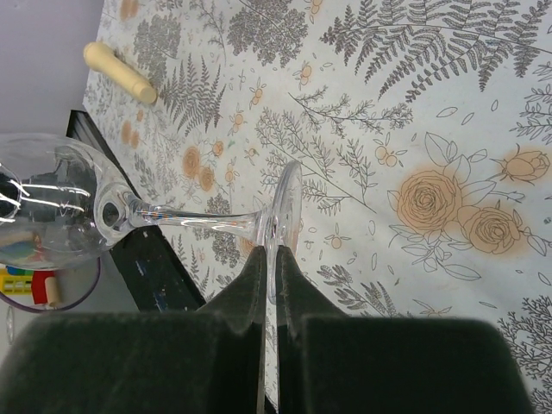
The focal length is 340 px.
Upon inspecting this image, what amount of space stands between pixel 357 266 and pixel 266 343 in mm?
183

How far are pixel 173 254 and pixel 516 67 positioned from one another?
1.337 feet

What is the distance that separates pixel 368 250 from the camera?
0.25m

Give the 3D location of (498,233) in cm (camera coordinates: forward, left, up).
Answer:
(19.3, -12.7, -1.3)

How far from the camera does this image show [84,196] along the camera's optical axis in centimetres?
16.2

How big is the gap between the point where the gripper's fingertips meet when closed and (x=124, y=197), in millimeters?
84

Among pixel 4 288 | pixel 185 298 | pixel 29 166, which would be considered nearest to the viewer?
pixel 29 166

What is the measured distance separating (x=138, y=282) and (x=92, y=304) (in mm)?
225

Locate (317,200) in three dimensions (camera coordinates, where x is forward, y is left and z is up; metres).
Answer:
(0.283, -0.035, 0.009)

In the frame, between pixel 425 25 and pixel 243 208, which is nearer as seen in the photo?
pixel 425 25

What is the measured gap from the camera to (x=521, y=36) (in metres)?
0.19

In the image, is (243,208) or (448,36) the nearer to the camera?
(448,36)

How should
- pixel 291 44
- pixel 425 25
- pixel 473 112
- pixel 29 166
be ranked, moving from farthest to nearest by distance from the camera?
pixel 291 44
pixel 425 25
pixel 473 112
pixel 29 166

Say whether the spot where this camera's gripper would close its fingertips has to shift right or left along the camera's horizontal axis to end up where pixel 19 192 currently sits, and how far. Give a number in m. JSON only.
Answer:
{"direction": "left", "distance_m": 0.116}

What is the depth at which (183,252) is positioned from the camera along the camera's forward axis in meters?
0.43

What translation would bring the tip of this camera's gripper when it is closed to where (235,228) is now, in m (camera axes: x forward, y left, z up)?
(0.016, 0.018, 0.011)

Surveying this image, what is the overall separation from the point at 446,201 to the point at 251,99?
0.702 feet

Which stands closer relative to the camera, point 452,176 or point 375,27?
point 452,176

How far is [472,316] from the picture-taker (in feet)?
0.66

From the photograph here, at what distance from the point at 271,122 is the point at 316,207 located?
0.320 feet

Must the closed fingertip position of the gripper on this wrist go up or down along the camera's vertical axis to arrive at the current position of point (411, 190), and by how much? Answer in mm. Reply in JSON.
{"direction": "up", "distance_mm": 33}

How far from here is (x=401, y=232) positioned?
233 mm

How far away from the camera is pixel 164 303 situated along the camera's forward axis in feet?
1.53

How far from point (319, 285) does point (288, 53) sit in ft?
0.69

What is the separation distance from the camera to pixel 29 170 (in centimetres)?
15.8

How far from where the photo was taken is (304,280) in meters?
0.10

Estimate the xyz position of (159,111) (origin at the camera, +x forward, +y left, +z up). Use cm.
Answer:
(48.0, 16.7, 14.1)
